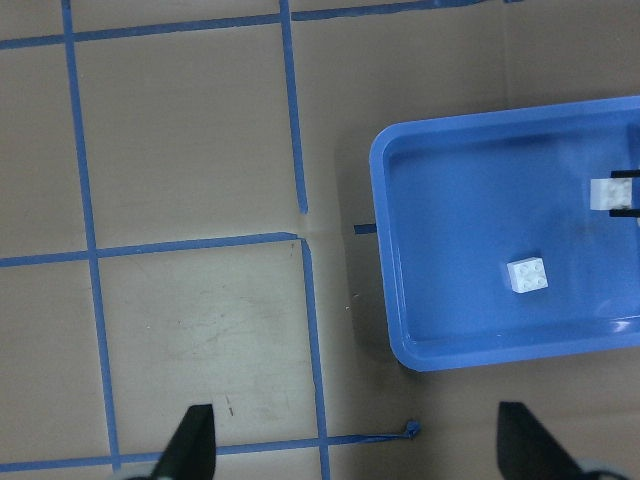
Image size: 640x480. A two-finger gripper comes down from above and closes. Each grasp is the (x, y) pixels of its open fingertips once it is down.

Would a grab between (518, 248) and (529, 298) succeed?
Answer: Yes

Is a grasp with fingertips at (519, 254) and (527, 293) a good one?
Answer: Yes

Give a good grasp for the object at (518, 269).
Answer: [[499, 279], [548, 267]]

